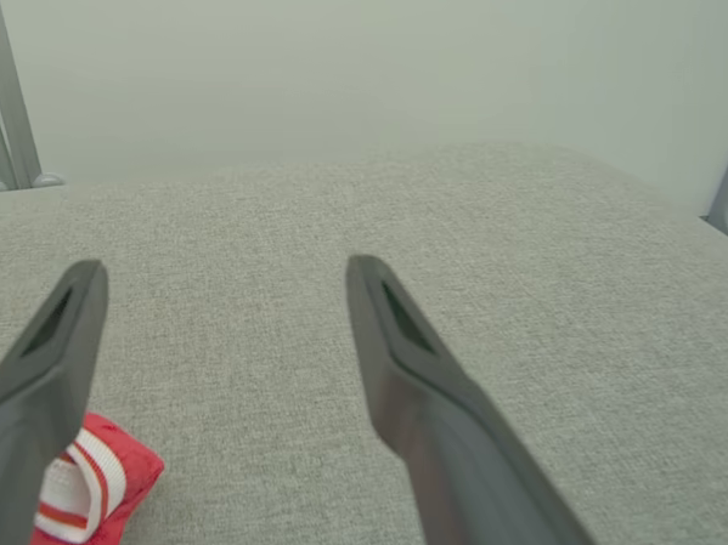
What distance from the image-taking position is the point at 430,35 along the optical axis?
0.716 m

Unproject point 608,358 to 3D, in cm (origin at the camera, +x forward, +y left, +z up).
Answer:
(29.5, -10.2, -3.6)

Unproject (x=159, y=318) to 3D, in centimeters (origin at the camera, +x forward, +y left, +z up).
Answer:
(28.2, 9.7, -2.3)

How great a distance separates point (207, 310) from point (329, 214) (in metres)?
0.117

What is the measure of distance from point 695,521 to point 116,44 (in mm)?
626

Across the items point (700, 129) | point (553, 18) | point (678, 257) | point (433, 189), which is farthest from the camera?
point (700, 129)

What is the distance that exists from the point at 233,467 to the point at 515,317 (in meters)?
0.154

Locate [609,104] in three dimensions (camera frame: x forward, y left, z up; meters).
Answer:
(0.841, -0.302, 0.213)

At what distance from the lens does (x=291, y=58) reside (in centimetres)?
68.0

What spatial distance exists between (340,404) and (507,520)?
18.4 centimetres

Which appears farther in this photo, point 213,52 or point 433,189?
point 213,52

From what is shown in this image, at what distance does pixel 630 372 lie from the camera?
0.291 metres

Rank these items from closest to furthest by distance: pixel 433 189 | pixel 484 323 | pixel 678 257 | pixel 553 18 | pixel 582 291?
pixel 484 323 < pixel 582 291 < pixel 678 257 < pixel 433 189 < pixel 553 18

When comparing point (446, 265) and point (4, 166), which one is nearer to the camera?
point (446, 265)

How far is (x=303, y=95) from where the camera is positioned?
0.712 meters

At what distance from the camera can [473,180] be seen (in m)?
0.432

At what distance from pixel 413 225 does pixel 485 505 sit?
30.4 cm

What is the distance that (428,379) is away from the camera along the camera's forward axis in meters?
0.089

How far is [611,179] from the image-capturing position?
1.507ft

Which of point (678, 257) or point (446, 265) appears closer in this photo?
point (446, 265)

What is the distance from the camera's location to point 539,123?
827 millimetres

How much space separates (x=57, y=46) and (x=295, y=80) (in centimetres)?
27.6

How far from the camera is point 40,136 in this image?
0.641 meters
